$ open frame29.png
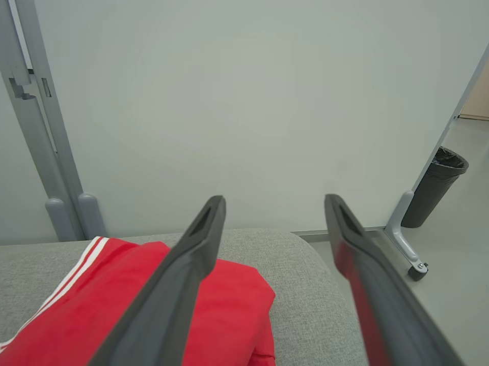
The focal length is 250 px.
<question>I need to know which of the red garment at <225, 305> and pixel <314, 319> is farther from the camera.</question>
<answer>Pixel <314, 319></answer>
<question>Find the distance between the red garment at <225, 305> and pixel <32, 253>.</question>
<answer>About 225 millimetres</answer>
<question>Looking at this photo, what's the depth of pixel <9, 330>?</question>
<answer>About 215 millimetres</answer>
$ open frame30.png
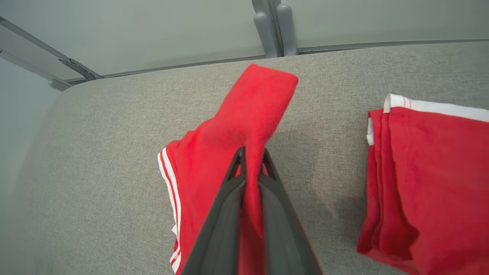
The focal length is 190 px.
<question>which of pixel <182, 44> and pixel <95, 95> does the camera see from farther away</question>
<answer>Pixel <182, 44></answer>
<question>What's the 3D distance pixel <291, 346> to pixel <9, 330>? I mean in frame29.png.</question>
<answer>About 245 millimetres</answer>
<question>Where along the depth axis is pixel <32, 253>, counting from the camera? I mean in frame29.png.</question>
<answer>About 285 millimetres</answer>
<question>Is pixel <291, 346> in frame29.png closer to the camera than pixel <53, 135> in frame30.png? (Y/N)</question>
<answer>Y</answer>
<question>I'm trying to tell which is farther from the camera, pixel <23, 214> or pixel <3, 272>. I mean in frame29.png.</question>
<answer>Pixel <23, 214></answer>
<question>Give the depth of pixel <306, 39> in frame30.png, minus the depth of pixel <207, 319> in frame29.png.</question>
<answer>362 millimetres</answer>
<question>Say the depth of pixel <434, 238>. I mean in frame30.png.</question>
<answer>About 120 millimetres</answer>
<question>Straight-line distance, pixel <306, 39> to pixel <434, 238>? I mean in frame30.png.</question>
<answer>About 579 millimetres</answer>
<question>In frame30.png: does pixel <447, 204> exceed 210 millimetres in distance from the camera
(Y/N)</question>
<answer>N</answer>
